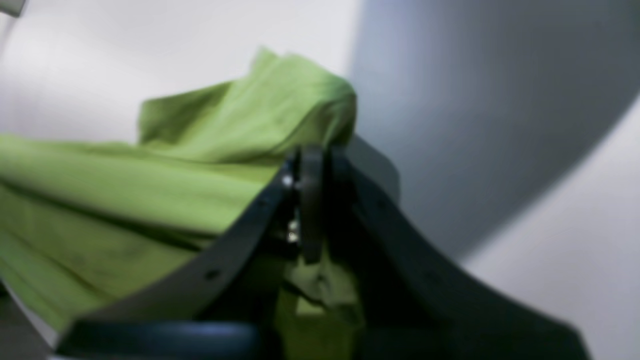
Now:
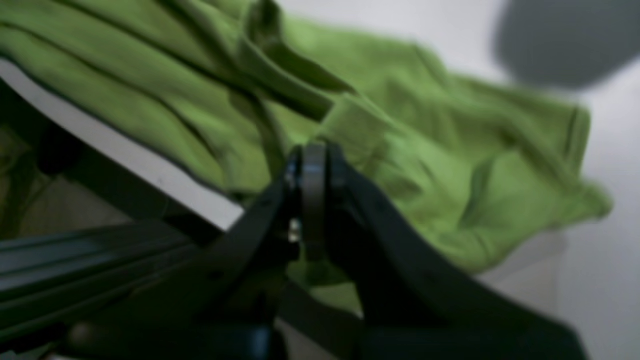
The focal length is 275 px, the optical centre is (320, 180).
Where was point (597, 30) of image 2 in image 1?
hidden
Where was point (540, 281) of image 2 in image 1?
out of view
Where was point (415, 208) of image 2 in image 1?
out of view
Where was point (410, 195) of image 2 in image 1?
out of view
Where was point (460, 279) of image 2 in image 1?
on the gripper
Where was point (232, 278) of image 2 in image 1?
on the gripper
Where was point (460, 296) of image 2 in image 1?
on the gripper
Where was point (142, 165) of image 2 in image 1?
out of view
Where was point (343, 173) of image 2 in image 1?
on the gripper
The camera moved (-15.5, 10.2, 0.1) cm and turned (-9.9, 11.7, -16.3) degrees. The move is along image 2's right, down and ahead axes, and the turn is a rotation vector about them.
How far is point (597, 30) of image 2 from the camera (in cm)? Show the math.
Match in image 1: hidden, so can't triangulate
Estimated depth: about 16.2 cm
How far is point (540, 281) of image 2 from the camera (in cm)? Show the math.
Match in image 1: out of view, so can't triangulate
Estimated depth: about 16.5 cm
